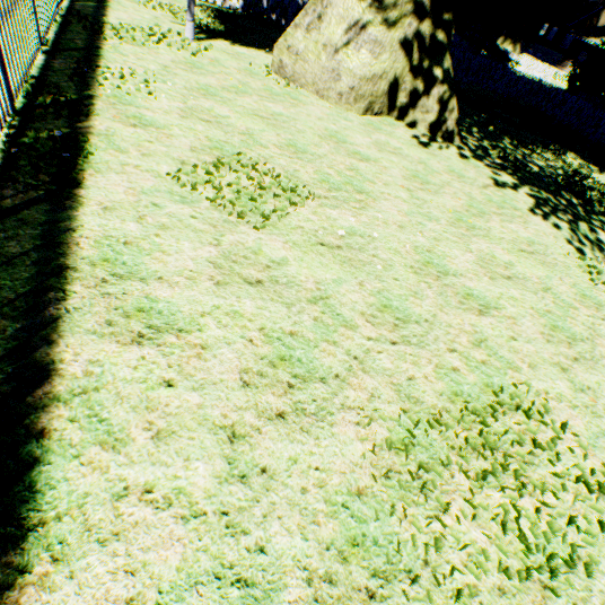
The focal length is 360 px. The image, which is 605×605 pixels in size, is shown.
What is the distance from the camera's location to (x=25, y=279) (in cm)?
319

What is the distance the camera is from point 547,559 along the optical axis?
2.63m

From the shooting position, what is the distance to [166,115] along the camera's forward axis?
6.05 meters

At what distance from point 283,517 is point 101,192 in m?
3.89

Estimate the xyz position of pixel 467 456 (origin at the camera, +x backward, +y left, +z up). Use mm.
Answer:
(-3023, -1409, -1306)

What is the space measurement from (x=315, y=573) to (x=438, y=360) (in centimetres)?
232

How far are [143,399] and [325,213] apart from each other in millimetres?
3568

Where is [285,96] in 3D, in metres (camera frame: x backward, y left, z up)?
(-8.48, 0.40, 4.89)

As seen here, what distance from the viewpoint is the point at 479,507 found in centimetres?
281

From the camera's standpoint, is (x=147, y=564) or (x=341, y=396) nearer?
(x=147, y=564)

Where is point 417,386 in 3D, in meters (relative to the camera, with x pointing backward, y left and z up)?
(-3.49, -1.12, -0.82)

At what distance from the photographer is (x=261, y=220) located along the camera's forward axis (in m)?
4.71

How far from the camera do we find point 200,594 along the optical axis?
208cm

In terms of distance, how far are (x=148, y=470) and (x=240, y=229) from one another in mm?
2848

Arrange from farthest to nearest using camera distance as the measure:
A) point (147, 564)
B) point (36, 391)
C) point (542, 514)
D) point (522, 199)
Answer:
1. point (522, 199)
2. point (542, 514)
3. point (36, 391)
4. point (147, 564)

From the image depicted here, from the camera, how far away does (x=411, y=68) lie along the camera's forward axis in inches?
350

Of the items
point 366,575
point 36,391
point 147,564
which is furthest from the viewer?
point 36,391

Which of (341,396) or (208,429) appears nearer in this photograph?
(208,429)

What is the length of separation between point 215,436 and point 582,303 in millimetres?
5959

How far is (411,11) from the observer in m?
7.91

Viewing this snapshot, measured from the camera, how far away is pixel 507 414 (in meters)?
3.54

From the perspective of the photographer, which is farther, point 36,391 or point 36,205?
point 36,205

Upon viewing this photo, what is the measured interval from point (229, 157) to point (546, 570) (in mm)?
5990
